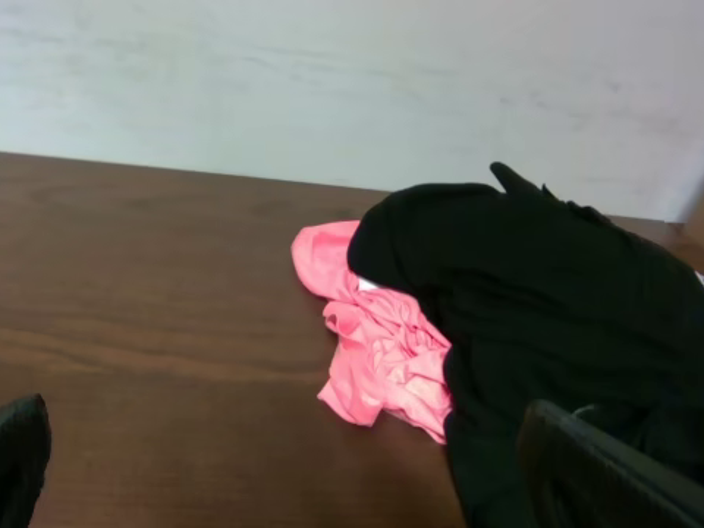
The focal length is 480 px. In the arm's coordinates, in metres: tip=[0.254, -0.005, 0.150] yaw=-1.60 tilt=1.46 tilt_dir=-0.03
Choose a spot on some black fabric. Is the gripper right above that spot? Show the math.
Black fabric: pixel (584, 321)
Spot straight below the gripper: below the image
Offset right in the image ≈ 0.182 m
Offset up in the image ≈ 0.161 m
Image right, in the arm's axes = (cos(yaw), sin(yaw)) = (cos(-1.60), sin(-1.60)) = (-0.029, -1.000)
Image up, in the arm's axes = (-sin(yaw), cos(yaw)) = (1.000, -0.029)
Move = offset right × image right + offset up × image up = 0.182 × (-0.029, -1.000) + 0.161 × (1.000, -0.029) = (0.156, -0.187) m
Target = tip + move = (0.254, -0.005) + (0.156, -0.187) = (0.410, -0.192) m
Distance to move = √(0.156² + (-0.187)²) = 0.244 m
Lined up (within 0.02 m)? 0.244 ≥ 0.02, so no
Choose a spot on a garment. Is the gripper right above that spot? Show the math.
Garment: pixel (392, 351)
Spot straight below the gripper: below the image
Offset right in the image ≈ 0.080 m
Offset up in the image ≈ 0.185 m
Image right, in the arm's axes = (cos(yaw), sin(yaw)) = (cos(-1.60), sin(-1.60)) = (-0.029, -1.000)
Image up, in the arm's axes = (-sin(yaw), cos(yaw)) = (1.000, -0.029)
Move = offset right × image right + offset up × image up = 0.080 × (-0.029, -1.000) + 0.185 × (1.000, -0.029) = (0.183, -0.085) m
Target = tip + move = (0.254, -0.005) + (0.183, -0.085) = (0.437, -0.090) m
Distance to move = √(0.183² + (-0.085)²) = 0.202 m
Lined up (within 0.02 m)? 0.202 ≥ 0.02, so no
